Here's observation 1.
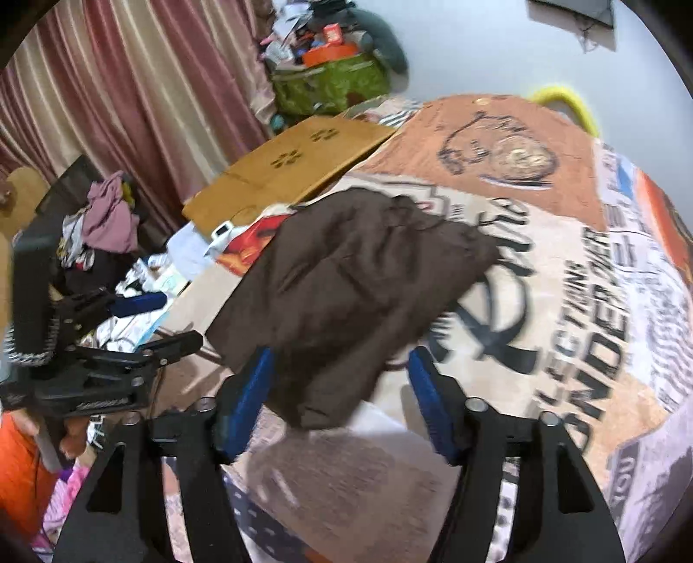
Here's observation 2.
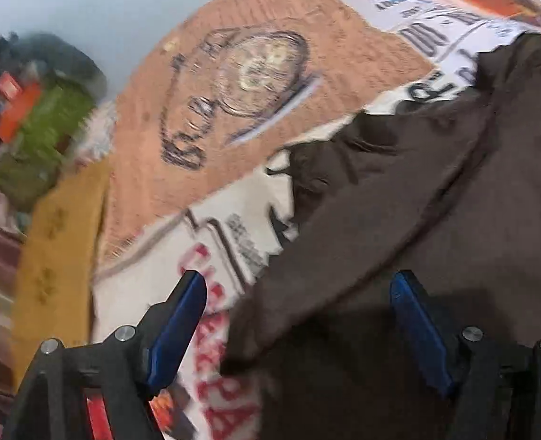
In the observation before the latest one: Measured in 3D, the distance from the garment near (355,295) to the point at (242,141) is 59.8 inches.
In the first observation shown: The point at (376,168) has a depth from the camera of 16.2 inches.
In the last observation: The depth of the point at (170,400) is 6.1 inches.
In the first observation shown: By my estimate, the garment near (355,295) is 7.0 inches from the camera.
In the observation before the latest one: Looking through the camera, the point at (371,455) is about 5.0 inches away.
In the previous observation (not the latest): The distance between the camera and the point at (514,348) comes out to 5.6 inches.
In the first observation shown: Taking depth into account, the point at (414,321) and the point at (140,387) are 6.5 inches apart.
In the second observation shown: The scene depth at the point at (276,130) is 10.7 inches.
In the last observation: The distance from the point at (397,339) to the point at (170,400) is 5.7 inches.
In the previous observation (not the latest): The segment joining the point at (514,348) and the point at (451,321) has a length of 1.9 inches.
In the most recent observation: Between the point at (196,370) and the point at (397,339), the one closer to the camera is the point at (397,339).
